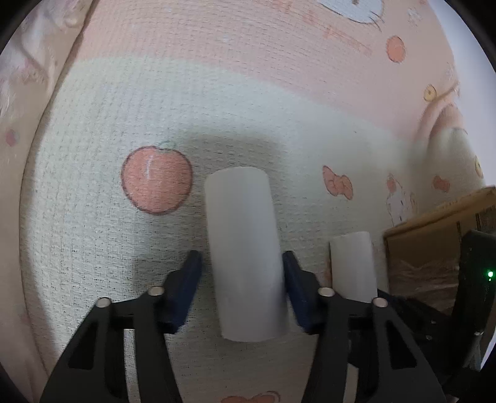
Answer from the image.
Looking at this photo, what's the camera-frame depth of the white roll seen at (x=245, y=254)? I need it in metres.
About 0.097 metres.

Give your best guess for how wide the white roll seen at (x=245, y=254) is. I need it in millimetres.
About 41 millimetres.

